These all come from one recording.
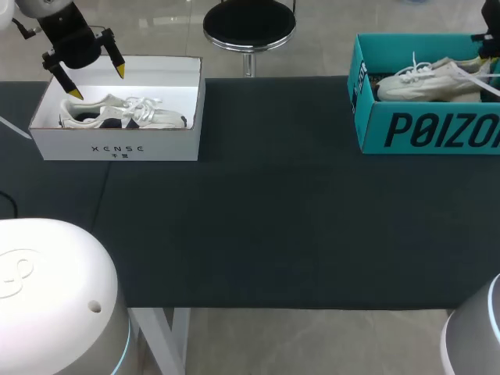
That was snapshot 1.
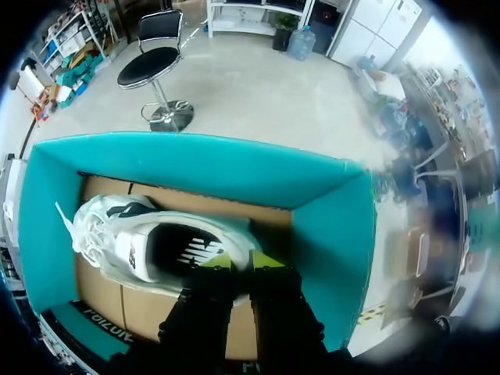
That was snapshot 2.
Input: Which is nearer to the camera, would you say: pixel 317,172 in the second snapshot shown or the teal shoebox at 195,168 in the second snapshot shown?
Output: Pixel 317,172 in the second snapshot shown
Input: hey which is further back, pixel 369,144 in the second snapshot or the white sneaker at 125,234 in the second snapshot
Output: Pixel 369,144 in the second snapshot
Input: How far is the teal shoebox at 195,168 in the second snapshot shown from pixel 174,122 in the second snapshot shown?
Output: Approximately 1187 mm
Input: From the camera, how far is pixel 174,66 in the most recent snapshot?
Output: Approximately 612 mm
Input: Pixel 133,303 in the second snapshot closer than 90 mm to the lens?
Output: No
